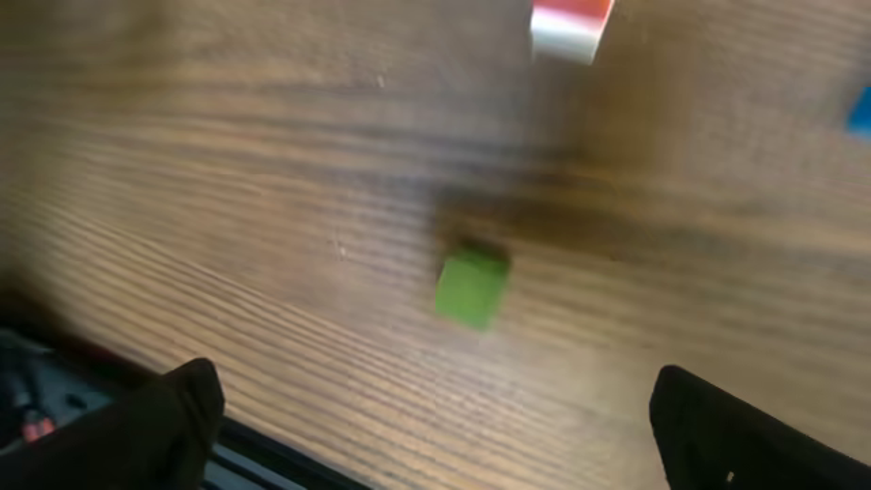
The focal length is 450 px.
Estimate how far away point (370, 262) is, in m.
0.225
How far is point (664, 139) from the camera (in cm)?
18.2
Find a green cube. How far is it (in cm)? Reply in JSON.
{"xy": [474, 287], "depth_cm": 19.4}
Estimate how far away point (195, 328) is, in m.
0.260
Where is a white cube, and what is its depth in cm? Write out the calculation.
Location: (564, 44)
Edge pixels: (531, 31), (603, 31)
Apparent size = 603 - 531 = 72 px
Physical size ≈ 2.9 cm
Distance = focal length * physical size / apparent size = 450 * 2.9 / 72 = 18.1 cm
